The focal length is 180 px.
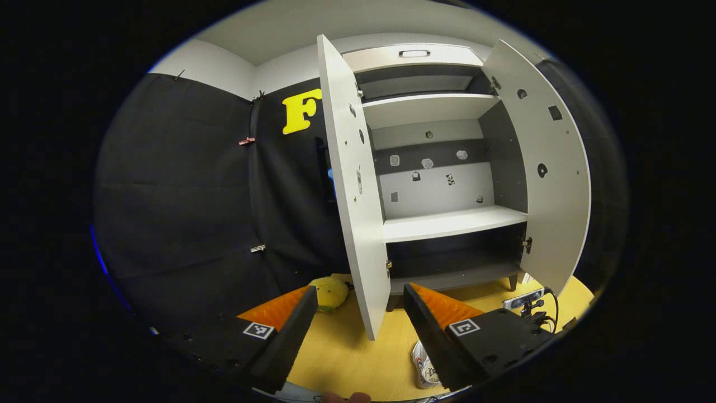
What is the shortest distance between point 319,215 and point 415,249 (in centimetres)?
51.7

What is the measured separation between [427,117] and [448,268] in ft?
2.132

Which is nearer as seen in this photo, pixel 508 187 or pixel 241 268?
pixel 508 187

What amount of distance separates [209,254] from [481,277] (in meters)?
1.065

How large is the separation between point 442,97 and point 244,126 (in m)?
1.123

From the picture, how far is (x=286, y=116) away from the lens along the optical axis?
92.9cm

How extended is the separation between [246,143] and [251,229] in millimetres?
592

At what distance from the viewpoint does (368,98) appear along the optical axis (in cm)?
70.1

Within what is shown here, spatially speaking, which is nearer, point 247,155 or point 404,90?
point 404,90

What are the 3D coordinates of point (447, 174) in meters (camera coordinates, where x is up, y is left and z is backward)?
(0.130, -0.374, -0.672)

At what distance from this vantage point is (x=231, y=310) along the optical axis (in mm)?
545

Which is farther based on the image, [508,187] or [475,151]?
[475,151]

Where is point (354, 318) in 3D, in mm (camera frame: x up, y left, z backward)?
(-448, 11, -493)

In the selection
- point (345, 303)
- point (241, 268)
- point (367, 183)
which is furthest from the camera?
point (241, 268)

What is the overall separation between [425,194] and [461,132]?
35.9cm

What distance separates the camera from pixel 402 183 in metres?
0.722

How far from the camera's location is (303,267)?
92.3cm

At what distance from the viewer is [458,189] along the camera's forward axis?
66.8cm

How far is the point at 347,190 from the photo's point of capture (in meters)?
0.258

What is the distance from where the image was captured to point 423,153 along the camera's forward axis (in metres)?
0.682

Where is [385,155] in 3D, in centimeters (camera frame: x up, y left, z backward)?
(22.1, -11.6, -72.0)

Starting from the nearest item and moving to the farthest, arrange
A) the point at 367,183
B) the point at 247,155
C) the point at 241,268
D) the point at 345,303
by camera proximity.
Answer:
the point at 367,183
the point at 345,303
the point at 241,268
the point at 247,155

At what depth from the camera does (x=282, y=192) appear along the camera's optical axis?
0.931m
